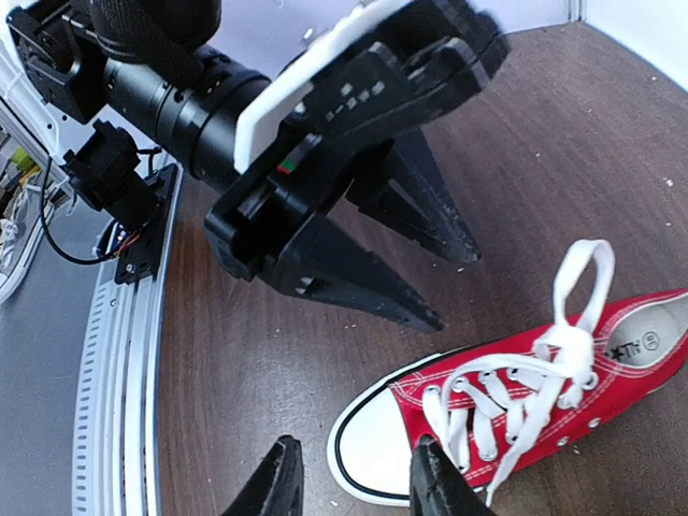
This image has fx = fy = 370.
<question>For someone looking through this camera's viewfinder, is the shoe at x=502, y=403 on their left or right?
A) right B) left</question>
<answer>A</answer>
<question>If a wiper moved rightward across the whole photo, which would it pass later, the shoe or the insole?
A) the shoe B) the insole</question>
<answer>B</answer>
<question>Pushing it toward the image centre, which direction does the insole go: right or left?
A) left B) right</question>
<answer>A</answer>
